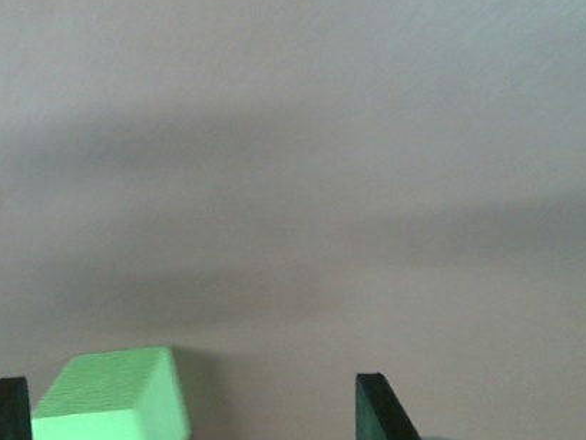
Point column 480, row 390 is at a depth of 32.2 cm.
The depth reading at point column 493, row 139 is 28.3 cm.
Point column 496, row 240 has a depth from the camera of 29.7 cm.
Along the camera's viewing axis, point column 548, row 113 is 27.8 cm out.
